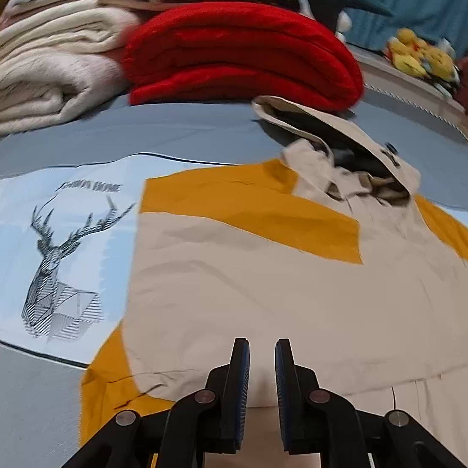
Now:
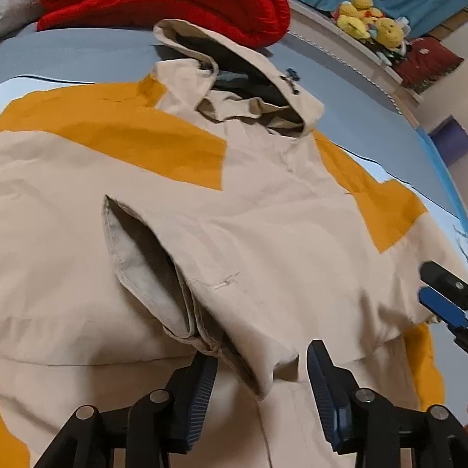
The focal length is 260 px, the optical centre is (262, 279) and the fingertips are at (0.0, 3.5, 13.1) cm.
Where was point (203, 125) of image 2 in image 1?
[335, 207]
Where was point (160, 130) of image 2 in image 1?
[309, 217]
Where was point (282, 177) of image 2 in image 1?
[402, 244]
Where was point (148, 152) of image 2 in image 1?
[302, 235]
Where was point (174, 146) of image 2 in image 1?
[320, 229]
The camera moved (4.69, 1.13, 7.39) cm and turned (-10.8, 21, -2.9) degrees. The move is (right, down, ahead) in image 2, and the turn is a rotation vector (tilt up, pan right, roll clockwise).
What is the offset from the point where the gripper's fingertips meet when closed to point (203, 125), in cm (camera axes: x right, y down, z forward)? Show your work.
In image 1: (335, 207)
Lens distortion: too large to triangulate
Depth by eye ≈ 24.0 cm
Right of the camera ≈ -6.4 cm
Down from the camera ≈ -16.5 cm
From the fingertips = (right, down, depth) − fingertips = (-6.4, -16.5, 24.0) − (0.0, 3.5, 13.1) = (-6.4, -20.0, 10.9) cm
Between the fingers? no
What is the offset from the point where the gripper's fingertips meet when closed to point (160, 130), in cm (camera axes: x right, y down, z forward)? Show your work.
In image 1: (309, 217)
Lens distortion: too large to triangulate
Depth by eye ≈ 19.4 cm
Right of the camera ≈ -9.2 cm
Down from the camera ≈ -13.4 cm
From the fingertips = (right, down, depth) − fingertips = (-9.2, -13.4, 19.4) − (0.0, 3.5, 13.1) = (-9.2, -16.9, 6.3) cm
Between the fingers? no
